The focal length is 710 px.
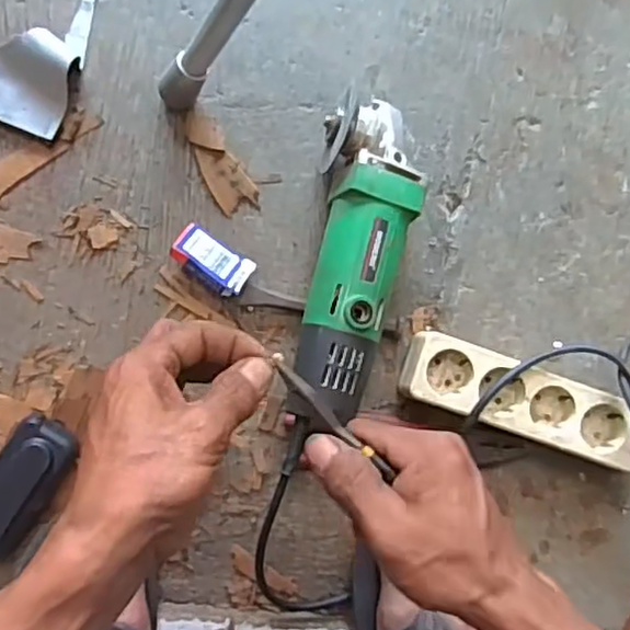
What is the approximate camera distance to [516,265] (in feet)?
2.033

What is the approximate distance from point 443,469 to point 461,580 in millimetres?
51

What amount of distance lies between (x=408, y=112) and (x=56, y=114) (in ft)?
0.960

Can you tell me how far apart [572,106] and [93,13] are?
42.1 cm

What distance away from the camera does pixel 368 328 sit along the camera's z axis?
20.53 inches

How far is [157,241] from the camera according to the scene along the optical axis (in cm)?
58.2

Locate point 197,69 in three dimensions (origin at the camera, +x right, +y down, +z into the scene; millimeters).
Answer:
(-91, -190, 540)

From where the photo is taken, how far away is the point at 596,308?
0.626 meters

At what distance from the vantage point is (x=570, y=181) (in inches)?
24.55

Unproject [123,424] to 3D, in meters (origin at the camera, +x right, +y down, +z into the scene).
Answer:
(-0.088, 0.050, 0.324)

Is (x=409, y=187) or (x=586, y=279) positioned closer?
(x=409, y=187)

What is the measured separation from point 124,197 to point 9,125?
0.108 meters

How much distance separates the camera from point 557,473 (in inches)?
24.05

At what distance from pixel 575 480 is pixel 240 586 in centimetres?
29.3

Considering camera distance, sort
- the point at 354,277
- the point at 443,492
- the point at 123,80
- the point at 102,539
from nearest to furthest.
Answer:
the point at 102,539, the point at 443,492, the point at 354,277, the point at 123,80

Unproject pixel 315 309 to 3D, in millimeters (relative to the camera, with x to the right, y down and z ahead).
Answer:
(0, -4, 530)

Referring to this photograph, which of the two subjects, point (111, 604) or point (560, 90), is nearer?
point (111, 604)

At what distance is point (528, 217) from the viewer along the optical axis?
62.1cm

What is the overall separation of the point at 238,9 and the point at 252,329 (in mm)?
246

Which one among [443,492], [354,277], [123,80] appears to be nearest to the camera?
[443,492]

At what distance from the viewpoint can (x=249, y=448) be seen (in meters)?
0.583

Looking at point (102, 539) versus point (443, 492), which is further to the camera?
point (443, 492)

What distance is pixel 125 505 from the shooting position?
1.019 feet
